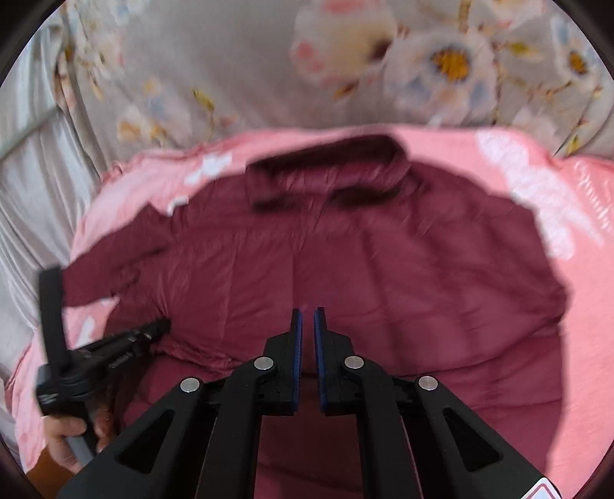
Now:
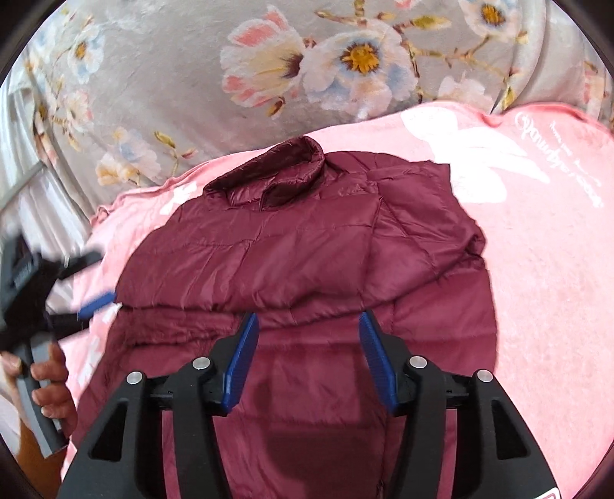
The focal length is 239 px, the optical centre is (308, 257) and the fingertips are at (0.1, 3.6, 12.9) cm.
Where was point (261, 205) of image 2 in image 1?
[325, 202]
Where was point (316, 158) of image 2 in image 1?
[401, 162]
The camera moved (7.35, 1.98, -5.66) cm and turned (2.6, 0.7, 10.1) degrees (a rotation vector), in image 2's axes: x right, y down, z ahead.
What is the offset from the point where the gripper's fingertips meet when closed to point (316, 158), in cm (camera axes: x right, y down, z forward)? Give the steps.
In image 1: (401, 162)
Lens distortion: too large to triangulate
Depth by eye ≈ 31.1 cm
Right of the camera ≈ 1.1 cm
Down from the camera ≈ -13.8 cm
Offset = (right, down, depth) − fingertips = (1.1, -13.8, 31.1) − (0.1, 3.6, 12.9) = (1.0, -17.4, 18.2) cm
Would the fingertips close on that exact spot? no
